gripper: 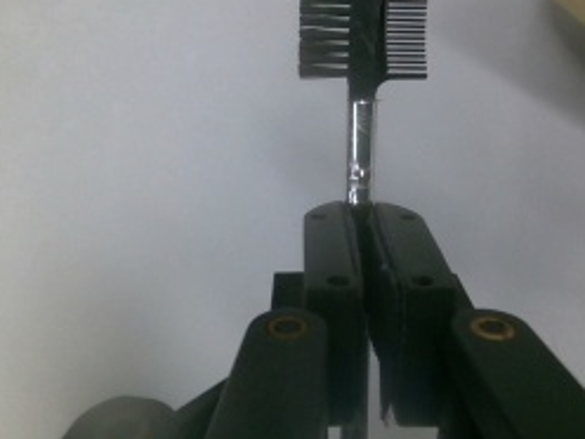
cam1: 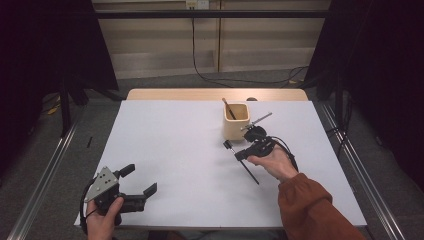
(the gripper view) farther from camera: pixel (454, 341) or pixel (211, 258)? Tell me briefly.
That's pixel (211, 258).
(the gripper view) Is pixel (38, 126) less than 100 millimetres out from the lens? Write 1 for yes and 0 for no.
0
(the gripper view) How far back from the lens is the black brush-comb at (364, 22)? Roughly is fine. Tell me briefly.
I'd estimate 82 millimetres.
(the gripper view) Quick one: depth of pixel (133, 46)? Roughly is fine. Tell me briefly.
209 millimetres or so.
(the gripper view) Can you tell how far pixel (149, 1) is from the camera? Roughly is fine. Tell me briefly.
Roughly 211 millimetres.
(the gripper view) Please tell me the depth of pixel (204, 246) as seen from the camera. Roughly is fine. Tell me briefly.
Its depth is about 182 millimetres.
